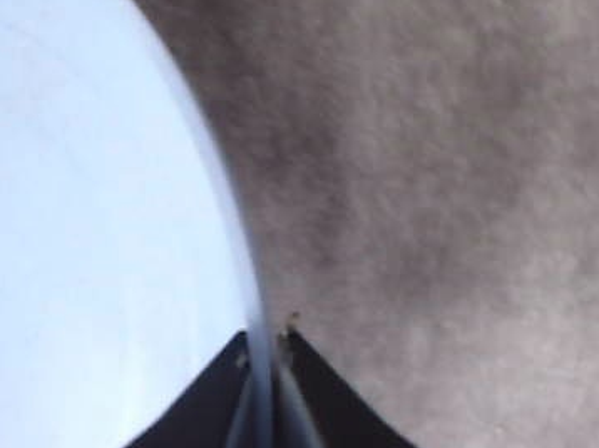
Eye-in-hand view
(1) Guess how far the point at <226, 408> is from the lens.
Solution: 10.0 cm
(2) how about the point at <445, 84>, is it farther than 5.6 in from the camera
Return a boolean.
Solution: true
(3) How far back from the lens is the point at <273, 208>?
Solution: 21.7 cm
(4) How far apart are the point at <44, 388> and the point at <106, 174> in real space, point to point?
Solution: 5.5 cm
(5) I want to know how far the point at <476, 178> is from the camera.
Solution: 19.0 cm
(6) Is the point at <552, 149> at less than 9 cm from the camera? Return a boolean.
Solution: false
